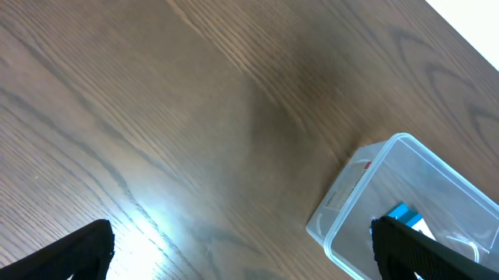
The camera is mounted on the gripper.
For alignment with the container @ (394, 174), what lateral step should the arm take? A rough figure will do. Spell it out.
twenty-four centimetres to the right
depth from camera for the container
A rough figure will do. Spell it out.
forty-two centimetres
